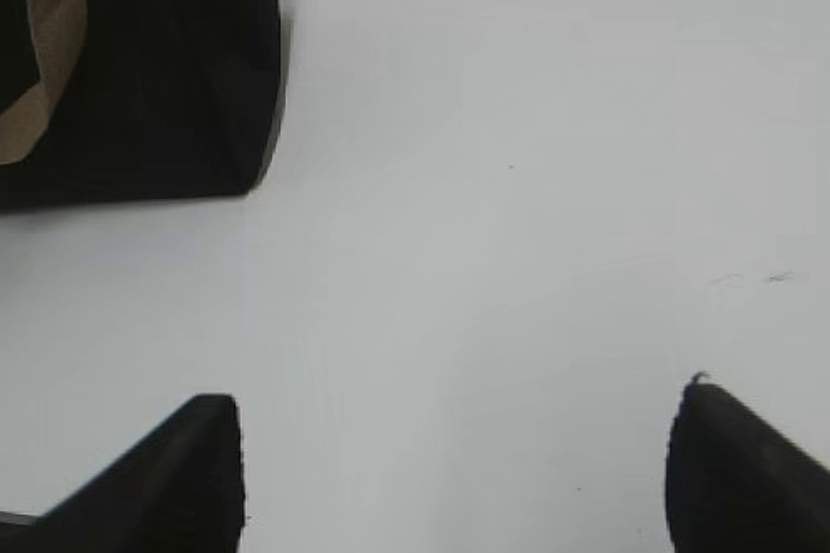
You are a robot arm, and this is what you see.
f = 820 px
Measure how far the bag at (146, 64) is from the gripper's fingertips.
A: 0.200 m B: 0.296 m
B
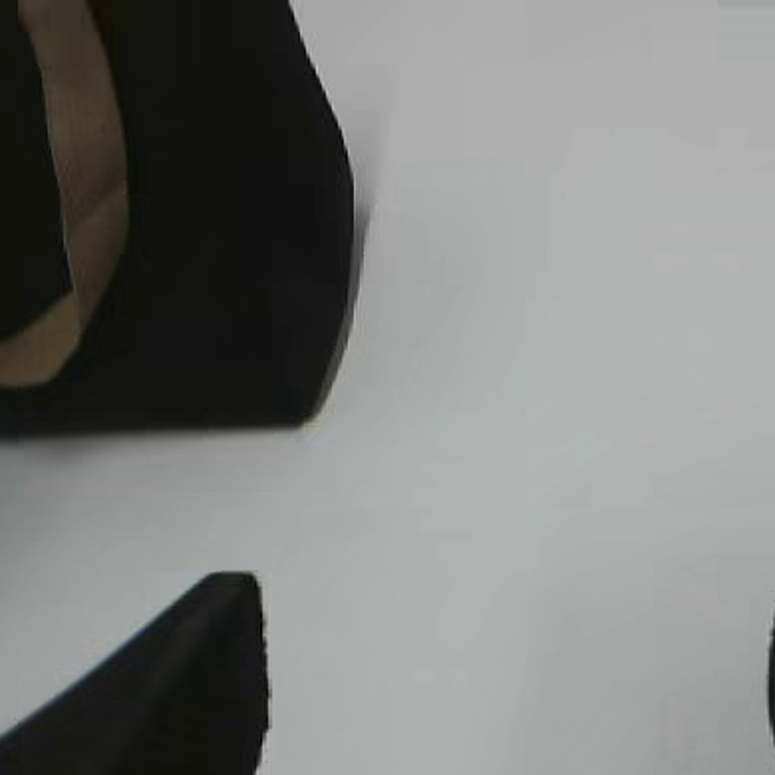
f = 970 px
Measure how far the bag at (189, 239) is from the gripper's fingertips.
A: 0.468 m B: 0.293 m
B
